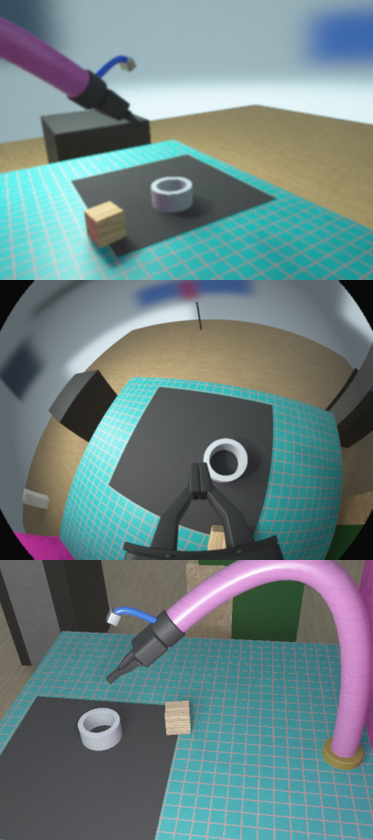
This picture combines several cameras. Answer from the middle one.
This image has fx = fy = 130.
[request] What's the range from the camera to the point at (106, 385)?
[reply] About 98.2 cm.
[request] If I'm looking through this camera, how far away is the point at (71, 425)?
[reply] About 71.5 cm.
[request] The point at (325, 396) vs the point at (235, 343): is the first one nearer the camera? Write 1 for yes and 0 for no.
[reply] 1
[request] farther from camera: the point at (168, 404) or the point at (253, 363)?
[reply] The point at (253, 363).
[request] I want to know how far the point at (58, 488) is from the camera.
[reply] About 111.8 cm.
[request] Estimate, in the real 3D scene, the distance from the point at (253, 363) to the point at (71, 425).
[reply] About 238.9 cm.
